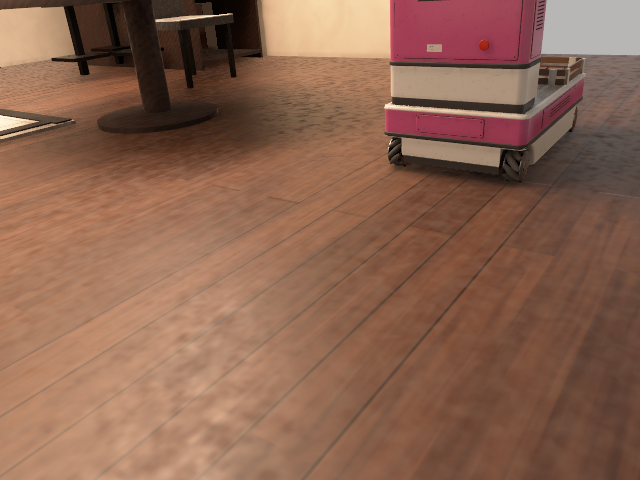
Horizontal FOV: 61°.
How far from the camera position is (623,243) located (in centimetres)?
145.2

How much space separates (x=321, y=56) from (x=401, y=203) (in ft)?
12.754

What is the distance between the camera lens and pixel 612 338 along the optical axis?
1.093 meters

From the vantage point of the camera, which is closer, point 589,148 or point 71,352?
point 71,352

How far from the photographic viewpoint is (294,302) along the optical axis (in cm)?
129.4

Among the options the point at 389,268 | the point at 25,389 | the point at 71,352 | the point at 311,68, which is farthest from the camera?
the point at 311,68

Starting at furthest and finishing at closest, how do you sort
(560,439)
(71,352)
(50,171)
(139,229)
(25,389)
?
(50,171)
(139,229)
(71,352)
(25,389)
(560,439)

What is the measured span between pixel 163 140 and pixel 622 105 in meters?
2.366

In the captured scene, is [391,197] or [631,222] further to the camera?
[391,197]

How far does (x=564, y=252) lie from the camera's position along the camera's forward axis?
1.429 m

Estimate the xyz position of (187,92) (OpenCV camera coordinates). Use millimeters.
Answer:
(-976, -1087, 4001)

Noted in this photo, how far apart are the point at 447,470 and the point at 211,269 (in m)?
0.851

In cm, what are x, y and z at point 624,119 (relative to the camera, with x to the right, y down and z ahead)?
(143.4, -56.8, 255.8)

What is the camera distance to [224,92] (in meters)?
3.900

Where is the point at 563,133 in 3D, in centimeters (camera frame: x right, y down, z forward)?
(99.9, -43.7, 222.9)

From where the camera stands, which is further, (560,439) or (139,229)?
(139,229)

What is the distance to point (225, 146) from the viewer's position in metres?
2.589

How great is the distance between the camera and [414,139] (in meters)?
2.017

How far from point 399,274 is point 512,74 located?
2.692 feet

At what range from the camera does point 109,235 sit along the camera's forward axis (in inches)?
67.91

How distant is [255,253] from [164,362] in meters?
0.494

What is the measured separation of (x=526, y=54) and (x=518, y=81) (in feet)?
0.272

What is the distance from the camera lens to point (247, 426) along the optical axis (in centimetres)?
94.1
